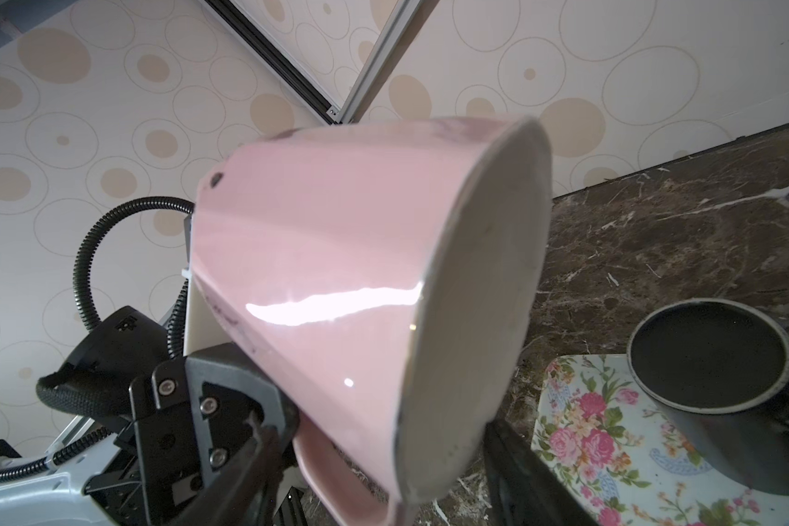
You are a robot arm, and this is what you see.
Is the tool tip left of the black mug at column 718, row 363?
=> Yes
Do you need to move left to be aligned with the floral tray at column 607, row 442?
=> No
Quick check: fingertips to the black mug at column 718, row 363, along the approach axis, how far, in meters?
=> Roughly 0.079 meters
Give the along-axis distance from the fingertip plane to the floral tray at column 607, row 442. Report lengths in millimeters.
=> Roughly 124 millimeters
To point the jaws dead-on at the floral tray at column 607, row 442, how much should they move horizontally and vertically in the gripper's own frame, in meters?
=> Right 0.213 meters, down 0.188 meters
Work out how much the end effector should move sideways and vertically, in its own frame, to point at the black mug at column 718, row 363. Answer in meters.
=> Right 0.207 meters, down 0.051 meters
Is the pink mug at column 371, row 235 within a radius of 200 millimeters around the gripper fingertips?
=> Yes
